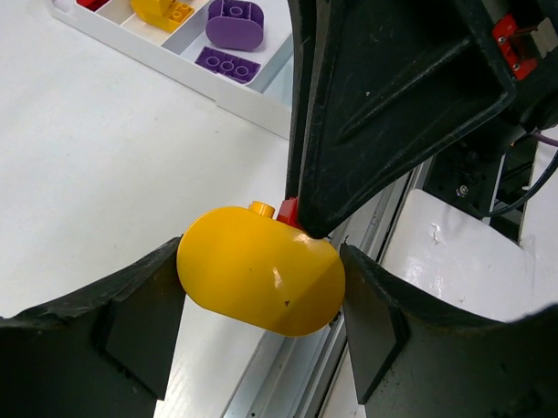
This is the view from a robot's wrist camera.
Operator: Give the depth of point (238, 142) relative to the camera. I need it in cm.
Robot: Estimated at 36.7 centimetres.
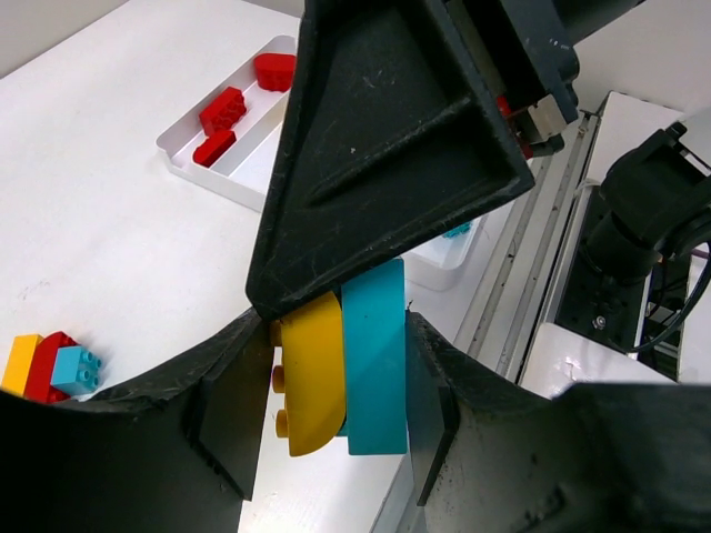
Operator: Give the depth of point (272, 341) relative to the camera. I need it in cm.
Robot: Estimated at 14.0 centimetres.
